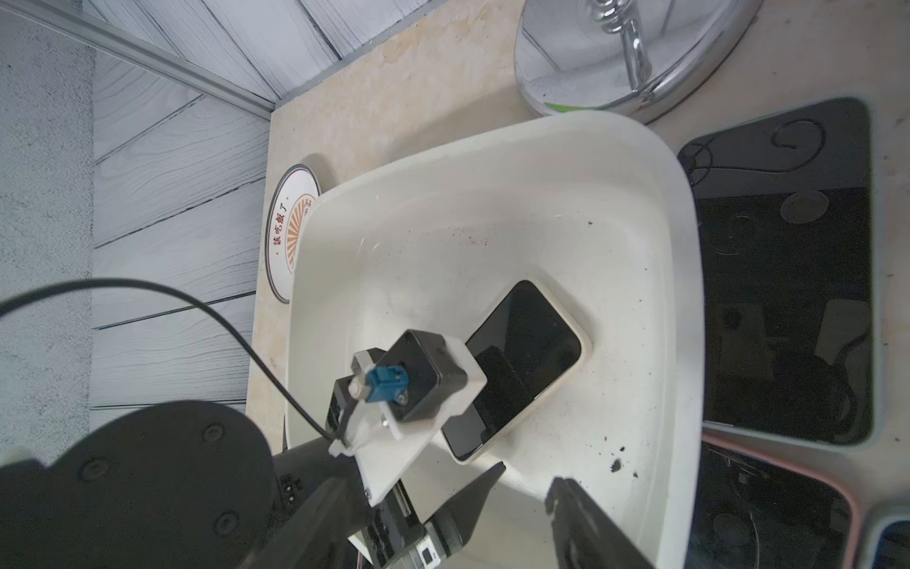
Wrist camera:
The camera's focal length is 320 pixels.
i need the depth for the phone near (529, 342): 22.2 cm.
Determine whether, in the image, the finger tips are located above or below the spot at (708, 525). Above.
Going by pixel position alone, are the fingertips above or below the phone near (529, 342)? Below.
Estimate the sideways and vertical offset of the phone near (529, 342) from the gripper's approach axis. Right by 5.3 cm, then down by 3.7 cm.
